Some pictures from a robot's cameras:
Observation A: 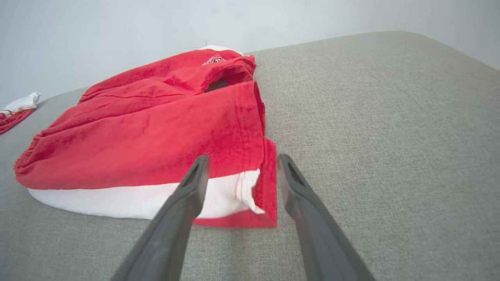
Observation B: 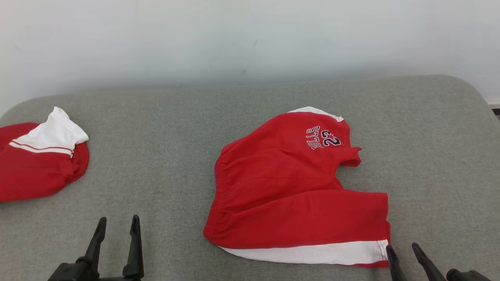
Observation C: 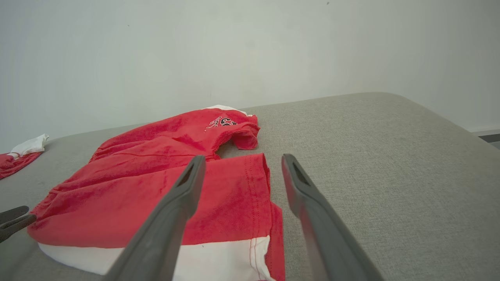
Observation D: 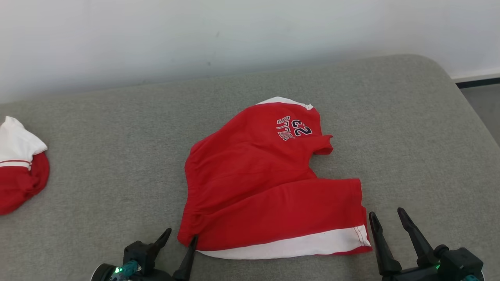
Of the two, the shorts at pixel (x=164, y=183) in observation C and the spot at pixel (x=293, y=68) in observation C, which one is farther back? The spot at pixel (x=293, y=68) in observation C
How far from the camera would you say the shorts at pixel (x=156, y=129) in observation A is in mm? 196 millimetres
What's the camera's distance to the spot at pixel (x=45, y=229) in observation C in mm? 212 millimetres
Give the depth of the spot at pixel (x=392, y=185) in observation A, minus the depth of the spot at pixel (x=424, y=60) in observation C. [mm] -413 millimetres
